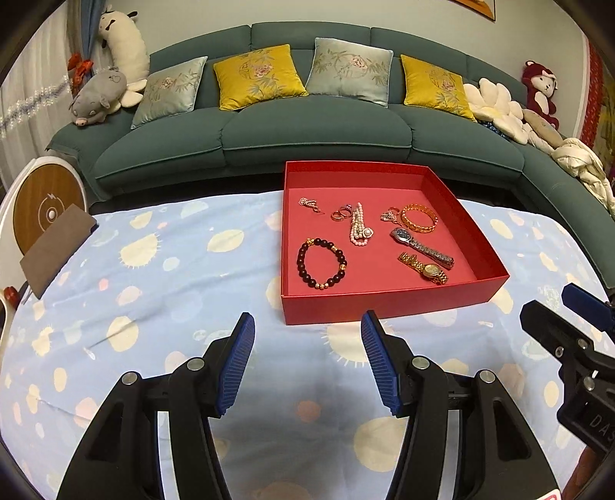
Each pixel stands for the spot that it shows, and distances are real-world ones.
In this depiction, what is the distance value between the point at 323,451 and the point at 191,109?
1300 mm

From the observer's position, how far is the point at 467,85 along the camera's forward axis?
0.91 meters

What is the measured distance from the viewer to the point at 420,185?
369mm

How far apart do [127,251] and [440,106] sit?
134.6cm

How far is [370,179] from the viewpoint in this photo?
36.1 centimetres

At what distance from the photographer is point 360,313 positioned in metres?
0.20

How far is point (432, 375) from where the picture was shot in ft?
0.22

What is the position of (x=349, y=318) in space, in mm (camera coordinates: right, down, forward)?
(37, 54, 209)

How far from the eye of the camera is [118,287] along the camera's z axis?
234 millimetres

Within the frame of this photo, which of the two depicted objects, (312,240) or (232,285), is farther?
(312,240)

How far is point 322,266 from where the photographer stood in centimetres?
26.1

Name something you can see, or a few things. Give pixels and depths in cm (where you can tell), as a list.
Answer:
- red tray (384, 304): 19.4 cm
- dotted cloth (153, 269): 25.7 cm
- dark bead bracelet (322, 262)

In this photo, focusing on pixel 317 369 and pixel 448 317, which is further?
pixel 448 317

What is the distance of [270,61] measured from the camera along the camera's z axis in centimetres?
86.5

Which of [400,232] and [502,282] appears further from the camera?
[400,232]

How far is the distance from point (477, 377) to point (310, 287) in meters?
0.19

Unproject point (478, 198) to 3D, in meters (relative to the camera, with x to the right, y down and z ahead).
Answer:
(0.981, -0.348, 1.092)

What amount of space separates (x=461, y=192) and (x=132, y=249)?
1413 mm
